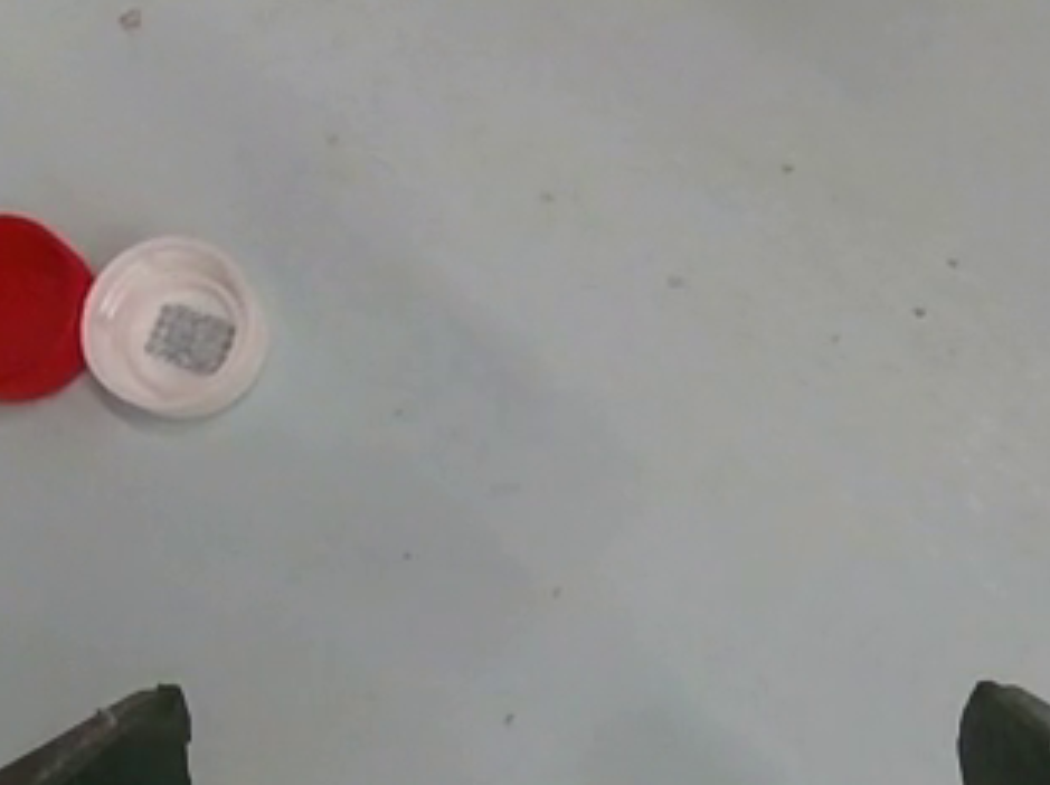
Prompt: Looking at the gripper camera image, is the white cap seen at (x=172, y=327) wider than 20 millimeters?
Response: Yes

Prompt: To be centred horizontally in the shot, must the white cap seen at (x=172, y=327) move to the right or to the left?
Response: right

